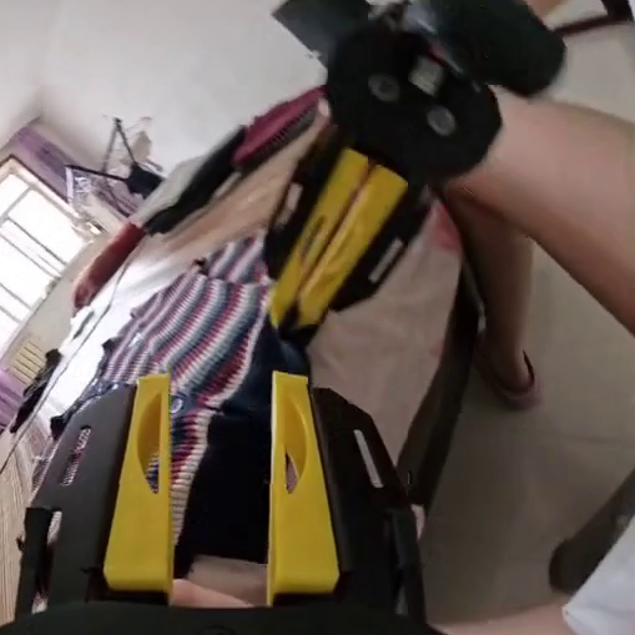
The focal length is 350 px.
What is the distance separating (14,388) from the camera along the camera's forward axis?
13.421 ft

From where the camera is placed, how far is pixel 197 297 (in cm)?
69.4

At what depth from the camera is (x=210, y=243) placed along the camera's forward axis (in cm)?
90.5

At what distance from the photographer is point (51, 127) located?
4805mm

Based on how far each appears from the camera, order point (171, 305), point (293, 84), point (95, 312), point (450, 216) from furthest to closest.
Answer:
point (293, 84) → point (95, 312) → point (171, 305) → point (450, 216)

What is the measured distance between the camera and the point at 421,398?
17.85 inches

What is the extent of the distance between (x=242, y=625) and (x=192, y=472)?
1.086 feet

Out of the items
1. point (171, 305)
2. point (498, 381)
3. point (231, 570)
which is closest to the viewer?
point (231, 570)

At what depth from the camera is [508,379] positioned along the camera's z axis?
1.005 m

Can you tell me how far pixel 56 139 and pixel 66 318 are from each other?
3.534 meters

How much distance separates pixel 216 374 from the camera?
0.434m

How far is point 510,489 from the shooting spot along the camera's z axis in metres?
0.868

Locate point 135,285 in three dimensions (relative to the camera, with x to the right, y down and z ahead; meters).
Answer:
(-0.716, -0.150, 1.280)

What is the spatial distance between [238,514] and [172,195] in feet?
3.923

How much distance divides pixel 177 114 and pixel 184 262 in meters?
4.286

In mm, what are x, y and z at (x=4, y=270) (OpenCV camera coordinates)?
(-5186, -1056, 4379)

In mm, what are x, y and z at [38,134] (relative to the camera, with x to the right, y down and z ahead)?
(-4761, -3692, 4674)

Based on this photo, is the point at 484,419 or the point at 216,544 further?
the point at 484,419

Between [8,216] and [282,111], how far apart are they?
617.5cm

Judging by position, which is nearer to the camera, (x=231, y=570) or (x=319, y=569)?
(x=319, y=569)

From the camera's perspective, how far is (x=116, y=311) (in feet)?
4.265

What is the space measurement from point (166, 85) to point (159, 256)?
3.914m

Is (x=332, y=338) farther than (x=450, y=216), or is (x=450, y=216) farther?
(x=450, y=216)
